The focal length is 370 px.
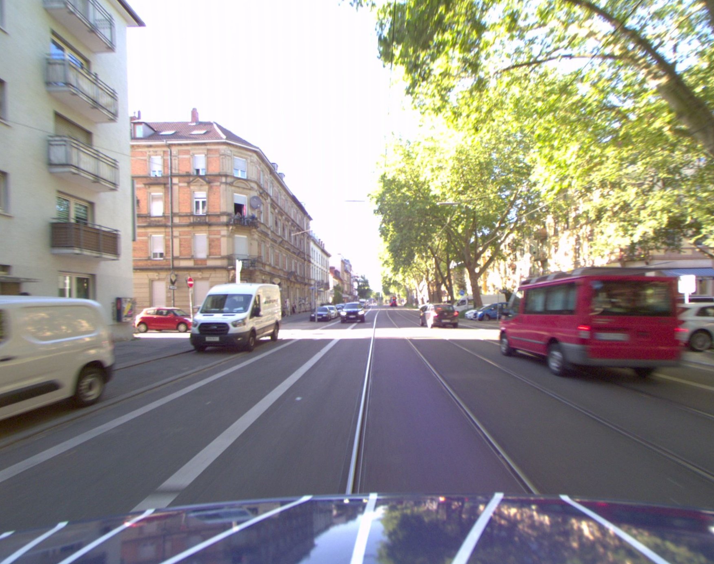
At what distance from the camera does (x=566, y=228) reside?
41.5 metres

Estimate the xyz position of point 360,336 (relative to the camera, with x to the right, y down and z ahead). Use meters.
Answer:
(0.22, 2.70, 18.13)

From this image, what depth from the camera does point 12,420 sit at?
4.92 m

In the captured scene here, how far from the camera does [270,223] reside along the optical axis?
38.1 meters

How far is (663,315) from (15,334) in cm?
953

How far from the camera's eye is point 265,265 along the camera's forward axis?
118 ft

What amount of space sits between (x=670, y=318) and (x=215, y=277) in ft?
102

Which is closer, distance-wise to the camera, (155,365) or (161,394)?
(161,394)

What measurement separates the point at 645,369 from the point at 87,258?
16170 millimetres

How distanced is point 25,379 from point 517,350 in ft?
30.6

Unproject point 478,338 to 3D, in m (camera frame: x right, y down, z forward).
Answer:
(5.34, 2.49, 15.89)

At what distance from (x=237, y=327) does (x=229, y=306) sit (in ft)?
7.47

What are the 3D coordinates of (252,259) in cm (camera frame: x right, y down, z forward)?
(-907, -188, 3327)

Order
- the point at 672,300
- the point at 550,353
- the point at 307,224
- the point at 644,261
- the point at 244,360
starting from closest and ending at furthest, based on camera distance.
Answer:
the point at 672,300
the point at 550,353
the point at 244,360
the point at 644,261
the point at 307,224

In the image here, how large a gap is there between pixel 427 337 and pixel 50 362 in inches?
538

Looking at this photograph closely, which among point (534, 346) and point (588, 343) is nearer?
point (588, 343)

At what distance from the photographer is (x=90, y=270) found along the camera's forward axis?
14662 mm

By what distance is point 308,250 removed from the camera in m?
59.5

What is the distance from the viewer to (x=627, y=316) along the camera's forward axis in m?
5.73

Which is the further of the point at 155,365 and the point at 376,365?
the point at 155,365

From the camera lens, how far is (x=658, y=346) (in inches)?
223

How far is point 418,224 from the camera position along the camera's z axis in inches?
1356

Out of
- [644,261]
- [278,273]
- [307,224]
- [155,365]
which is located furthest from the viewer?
[307,224]
